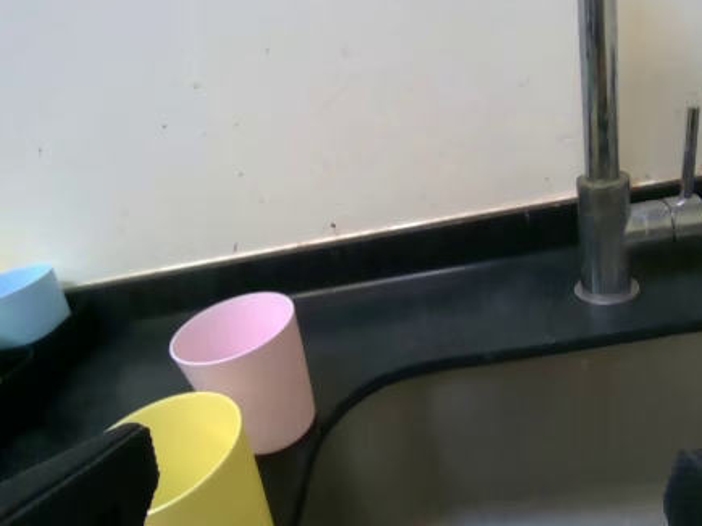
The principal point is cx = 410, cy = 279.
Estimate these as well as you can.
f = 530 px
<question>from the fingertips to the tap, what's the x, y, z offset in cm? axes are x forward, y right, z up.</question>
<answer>(27.2, 13.3, 11.7)</answer>
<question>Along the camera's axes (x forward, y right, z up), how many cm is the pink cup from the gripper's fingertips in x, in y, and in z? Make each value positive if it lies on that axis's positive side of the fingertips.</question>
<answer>(19.8, -9.4, -1.5)</answer>
